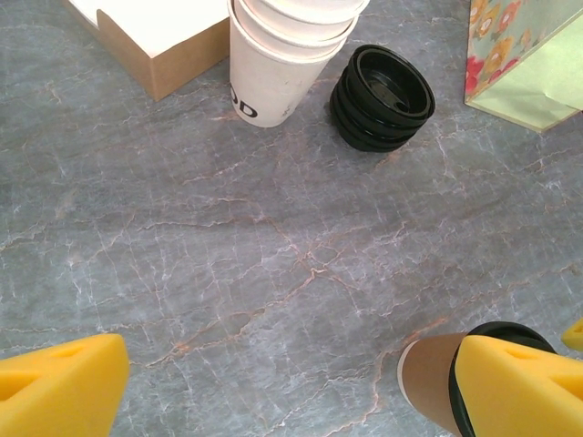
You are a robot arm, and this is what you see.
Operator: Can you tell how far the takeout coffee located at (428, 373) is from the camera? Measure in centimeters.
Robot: approx. 25.9 centimeters
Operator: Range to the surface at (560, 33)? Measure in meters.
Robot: approx. 0.312 meters
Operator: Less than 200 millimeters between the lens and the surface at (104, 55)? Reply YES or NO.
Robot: NO
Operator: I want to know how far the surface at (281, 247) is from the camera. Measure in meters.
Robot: approx. 0.314 meters
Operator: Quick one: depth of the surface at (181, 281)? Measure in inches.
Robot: approx. 11.3 inches
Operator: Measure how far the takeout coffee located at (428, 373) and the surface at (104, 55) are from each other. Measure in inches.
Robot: approx. 15.0 inches
